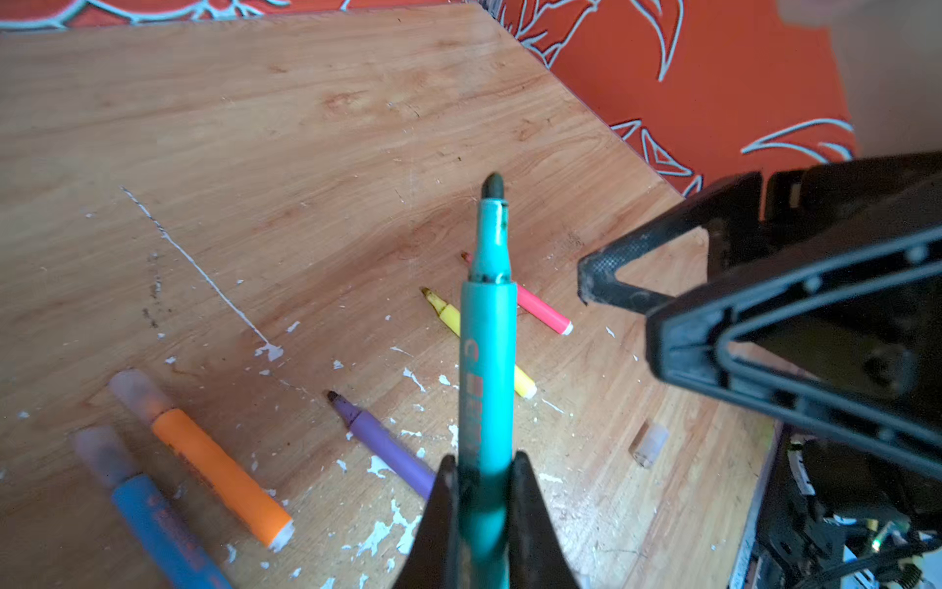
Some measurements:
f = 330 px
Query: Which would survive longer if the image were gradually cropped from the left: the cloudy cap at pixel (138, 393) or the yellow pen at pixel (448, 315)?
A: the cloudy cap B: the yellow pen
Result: B
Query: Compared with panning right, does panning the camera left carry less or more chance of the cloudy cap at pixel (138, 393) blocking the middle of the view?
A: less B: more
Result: B
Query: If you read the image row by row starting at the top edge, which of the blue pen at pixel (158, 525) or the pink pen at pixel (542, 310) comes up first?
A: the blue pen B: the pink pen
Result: B
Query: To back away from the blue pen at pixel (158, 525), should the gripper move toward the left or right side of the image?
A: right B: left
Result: A
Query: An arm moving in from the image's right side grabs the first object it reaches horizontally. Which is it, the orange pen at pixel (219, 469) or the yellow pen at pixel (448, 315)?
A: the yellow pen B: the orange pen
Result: A
